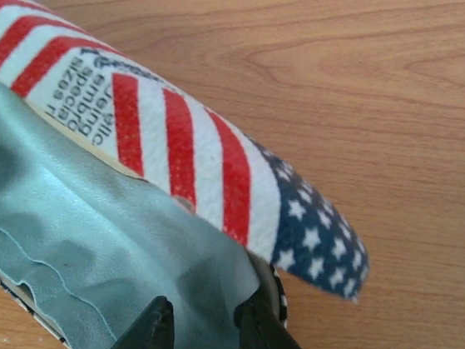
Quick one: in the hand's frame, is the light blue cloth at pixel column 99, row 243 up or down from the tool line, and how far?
up by 0.006 m
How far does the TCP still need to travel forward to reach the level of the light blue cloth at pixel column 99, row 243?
about 0.023 m
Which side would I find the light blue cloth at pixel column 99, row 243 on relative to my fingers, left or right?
left
